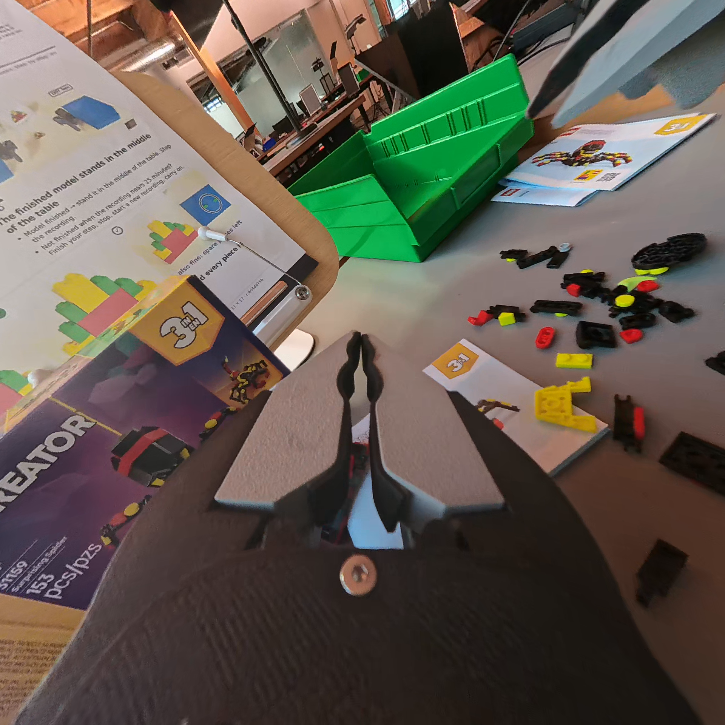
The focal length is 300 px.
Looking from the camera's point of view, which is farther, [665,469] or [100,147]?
[100,147]

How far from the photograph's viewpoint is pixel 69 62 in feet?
0.75

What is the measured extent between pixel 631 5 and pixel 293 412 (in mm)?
265

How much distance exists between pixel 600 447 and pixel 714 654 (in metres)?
0.07

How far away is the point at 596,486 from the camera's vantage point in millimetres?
132

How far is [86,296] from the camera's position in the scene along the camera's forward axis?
207 millimetres

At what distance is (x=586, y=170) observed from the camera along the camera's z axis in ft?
0.93

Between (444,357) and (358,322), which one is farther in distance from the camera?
(358,322)

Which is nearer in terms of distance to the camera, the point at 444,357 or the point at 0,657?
the point at 0,657

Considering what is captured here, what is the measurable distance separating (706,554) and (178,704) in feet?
0.52

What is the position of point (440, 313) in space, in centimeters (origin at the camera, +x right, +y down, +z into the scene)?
(6.7, -4.2, 26.0)

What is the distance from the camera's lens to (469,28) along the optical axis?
69.8 centimetres

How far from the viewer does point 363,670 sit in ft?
0.13

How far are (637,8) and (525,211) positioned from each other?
0.14 metres

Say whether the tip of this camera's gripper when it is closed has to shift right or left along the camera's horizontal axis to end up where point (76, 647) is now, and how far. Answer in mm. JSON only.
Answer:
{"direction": "left", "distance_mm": 42}

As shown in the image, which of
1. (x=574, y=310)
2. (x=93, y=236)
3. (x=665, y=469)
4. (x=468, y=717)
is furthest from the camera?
(x=93, y=236)

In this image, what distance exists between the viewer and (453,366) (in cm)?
21.1

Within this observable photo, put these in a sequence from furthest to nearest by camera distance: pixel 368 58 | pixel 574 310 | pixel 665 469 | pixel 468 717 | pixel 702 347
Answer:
1. pixel 368 58
2. pixel 574 310
3. pixel 702 347
4. pixel 665 469
5. pixel 468 717

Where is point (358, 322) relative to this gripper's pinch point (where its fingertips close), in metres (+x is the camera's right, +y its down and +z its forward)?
(-0.004, -0.026, 0.162)

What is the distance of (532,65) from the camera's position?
0.53 meters

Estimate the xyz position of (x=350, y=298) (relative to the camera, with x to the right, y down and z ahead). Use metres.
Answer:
(-0.014, -0.075, 0.359)

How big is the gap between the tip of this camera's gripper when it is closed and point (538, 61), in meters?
0.70

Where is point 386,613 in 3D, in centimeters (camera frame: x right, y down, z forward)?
(0.4, 3.8, 4.6)

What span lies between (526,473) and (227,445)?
0.07m

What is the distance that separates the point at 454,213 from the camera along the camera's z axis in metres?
0.32

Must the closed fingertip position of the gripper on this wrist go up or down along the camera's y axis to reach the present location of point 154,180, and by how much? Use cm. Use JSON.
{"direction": "up", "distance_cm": 12.6}

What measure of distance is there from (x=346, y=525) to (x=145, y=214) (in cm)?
26.2
